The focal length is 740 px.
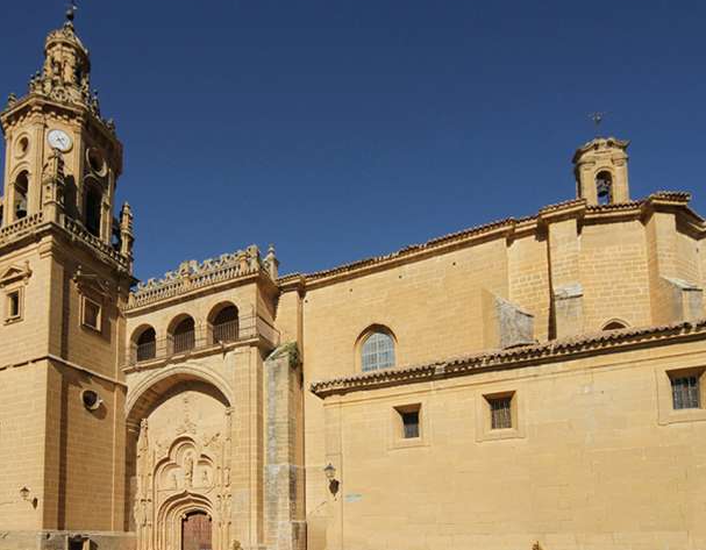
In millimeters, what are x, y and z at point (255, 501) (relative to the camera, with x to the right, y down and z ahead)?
(-2860, 6619, 21800)

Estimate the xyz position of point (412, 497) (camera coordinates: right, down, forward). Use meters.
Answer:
(1.14, 4.30, 14.54)

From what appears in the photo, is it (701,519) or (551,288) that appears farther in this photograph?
(551,288)

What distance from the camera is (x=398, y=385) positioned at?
15306mm

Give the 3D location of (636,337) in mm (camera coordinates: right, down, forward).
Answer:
(4843, 1069, 12876)

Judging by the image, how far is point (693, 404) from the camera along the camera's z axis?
40.6ft

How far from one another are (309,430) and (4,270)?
1188 centimetres

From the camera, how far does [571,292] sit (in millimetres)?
19452

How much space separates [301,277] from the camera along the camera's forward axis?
25.0 metres

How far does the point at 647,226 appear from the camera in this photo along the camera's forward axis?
20.6m

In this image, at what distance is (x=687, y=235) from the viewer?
2118 centimetres

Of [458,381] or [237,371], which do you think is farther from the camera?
[237,371]

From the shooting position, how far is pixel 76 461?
2332 cm

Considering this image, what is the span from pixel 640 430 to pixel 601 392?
0.87 m

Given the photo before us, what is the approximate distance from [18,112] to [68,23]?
511 cm

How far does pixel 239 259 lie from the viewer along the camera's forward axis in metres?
24.9

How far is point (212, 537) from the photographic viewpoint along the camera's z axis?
23.9m

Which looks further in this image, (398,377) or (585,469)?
(398,377)

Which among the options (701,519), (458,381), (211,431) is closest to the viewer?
(701,519)

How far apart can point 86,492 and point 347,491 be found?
473 inches

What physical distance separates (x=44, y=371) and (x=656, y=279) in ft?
59.0

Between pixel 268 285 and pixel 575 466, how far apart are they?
45.3 ft

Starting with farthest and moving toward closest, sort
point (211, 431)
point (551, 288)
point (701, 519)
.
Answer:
point (211, 431) → point (551, 288) → point (701, 519)
